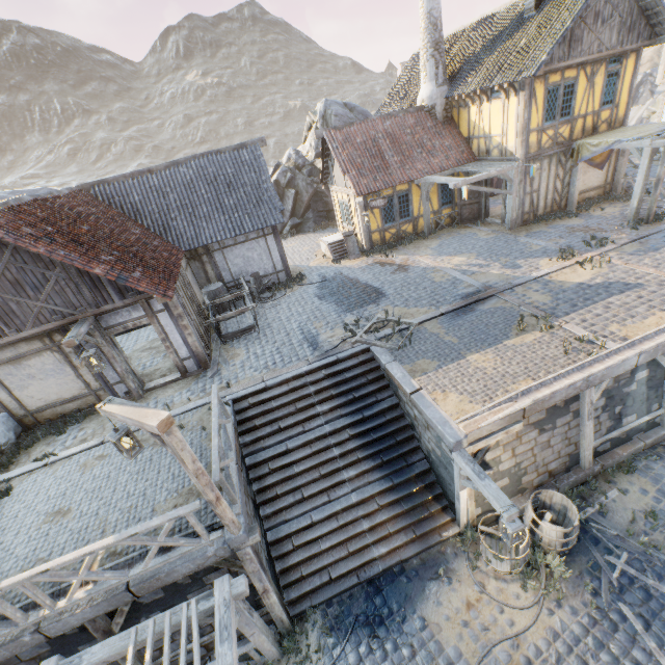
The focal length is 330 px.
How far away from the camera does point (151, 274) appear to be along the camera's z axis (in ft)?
31.1

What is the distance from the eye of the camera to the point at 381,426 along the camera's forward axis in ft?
30.7

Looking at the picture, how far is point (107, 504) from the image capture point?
7.32 m

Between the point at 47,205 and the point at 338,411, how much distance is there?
10507mm

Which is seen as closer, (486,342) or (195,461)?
(195,461)

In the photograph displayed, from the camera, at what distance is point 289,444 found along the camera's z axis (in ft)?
29.7

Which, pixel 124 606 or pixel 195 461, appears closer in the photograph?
pixel 195 461

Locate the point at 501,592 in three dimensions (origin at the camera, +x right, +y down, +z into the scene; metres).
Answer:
(3.65, 5.63, 7.19)

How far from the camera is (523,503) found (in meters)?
8.24

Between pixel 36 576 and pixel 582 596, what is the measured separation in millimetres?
9971

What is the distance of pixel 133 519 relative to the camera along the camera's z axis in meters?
6.87

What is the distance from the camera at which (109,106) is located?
245 feet

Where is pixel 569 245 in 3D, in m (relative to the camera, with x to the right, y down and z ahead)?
(8.97, -3.28, 12.56)

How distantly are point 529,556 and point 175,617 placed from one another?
24.1 ft

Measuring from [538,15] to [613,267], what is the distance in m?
10.6

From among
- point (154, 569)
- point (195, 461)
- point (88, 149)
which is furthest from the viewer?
point (88, 149)

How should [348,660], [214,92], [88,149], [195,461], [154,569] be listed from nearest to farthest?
1. [195,461]
2. [154,569]
3. [348,660]
4. [88,149]
5. [214,92]

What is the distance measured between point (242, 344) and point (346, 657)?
887 cm

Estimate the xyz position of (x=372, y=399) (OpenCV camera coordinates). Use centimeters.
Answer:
(115, 193, 958)

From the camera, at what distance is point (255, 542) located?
6375 mm

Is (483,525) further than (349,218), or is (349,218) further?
(349,218)

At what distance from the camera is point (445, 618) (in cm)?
703

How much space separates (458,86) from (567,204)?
24.9 ft
